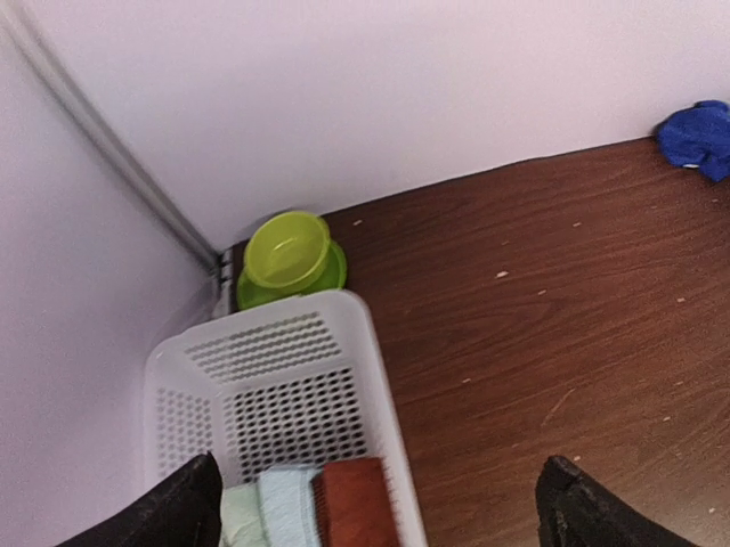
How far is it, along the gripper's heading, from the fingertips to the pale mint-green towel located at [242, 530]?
0.120 m.

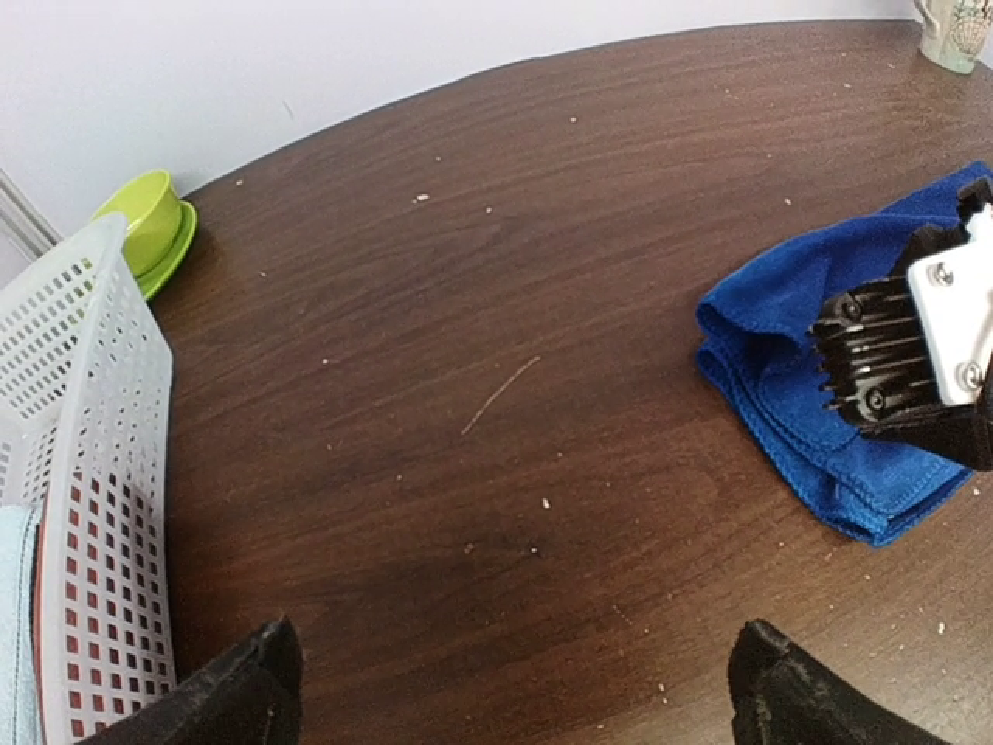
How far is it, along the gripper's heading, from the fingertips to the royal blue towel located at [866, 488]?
0.088 m.

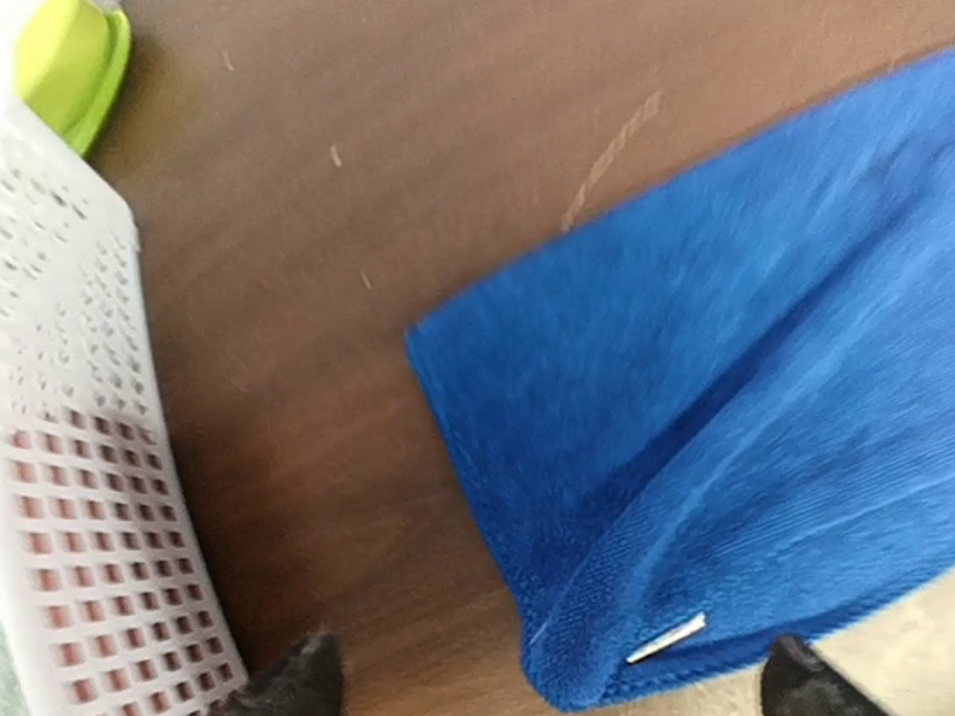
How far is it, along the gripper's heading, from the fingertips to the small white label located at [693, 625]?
0.047 m.

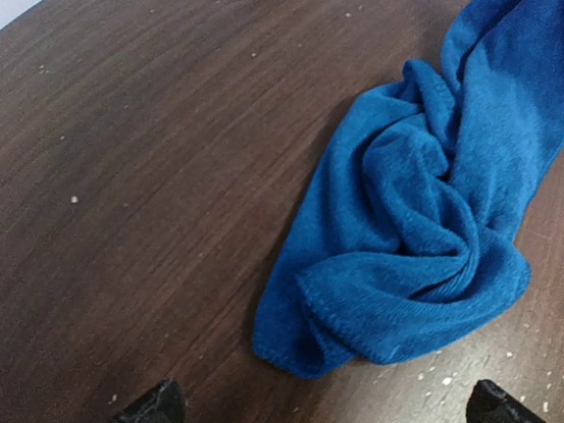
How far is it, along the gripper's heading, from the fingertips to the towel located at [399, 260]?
0.065 m.

